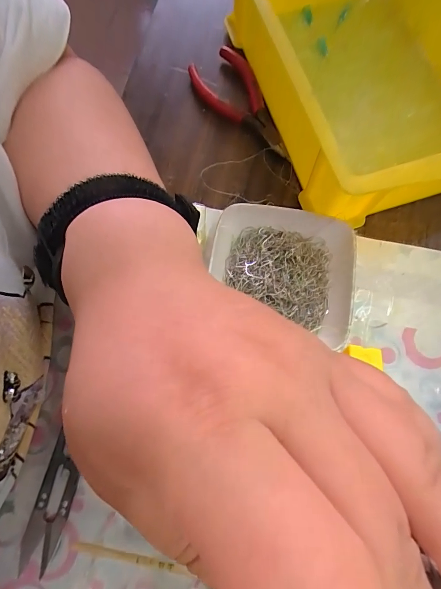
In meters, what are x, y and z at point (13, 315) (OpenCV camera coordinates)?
(-0.104, 0.010, 0.168)

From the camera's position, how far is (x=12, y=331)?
17.0 centimetres

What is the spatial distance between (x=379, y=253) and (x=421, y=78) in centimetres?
16.6

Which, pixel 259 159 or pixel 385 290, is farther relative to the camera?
pixel 259 159

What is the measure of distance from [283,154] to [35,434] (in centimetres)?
27.6

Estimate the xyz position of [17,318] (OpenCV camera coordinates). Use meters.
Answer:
(-0.103, 0.012, 0.170)

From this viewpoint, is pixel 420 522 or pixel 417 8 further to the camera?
pixel 417 8

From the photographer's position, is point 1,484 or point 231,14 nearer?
point 1,484

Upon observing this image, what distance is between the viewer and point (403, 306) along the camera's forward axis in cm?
24.5

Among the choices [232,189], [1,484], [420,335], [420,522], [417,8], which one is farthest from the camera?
[417,8]

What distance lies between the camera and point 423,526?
7.1cm

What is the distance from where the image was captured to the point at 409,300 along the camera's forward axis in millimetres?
247

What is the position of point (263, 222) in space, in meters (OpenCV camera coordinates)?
(0.031, -0.053, 0.247)

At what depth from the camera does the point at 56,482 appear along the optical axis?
0.215 m

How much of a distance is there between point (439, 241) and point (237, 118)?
191 millimetres

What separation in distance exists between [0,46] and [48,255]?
0.116 metres

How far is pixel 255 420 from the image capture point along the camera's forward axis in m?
0.066

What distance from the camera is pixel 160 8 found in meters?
0.365

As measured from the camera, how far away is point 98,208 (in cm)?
13.7

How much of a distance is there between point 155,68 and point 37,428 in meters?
0.316

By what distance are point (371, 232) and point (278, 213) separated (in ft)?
0.260

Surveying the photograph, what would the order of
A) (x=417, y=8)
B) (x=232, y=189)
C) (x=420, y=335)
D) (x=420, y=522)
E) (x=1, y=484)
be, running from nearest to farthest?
(x=420, y=522) < (x=1, y=484) < (x=420, y=335) < (x=232, y=189) < (x=417, y=8)

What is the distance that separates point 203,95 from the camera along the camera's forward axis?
29.2cm
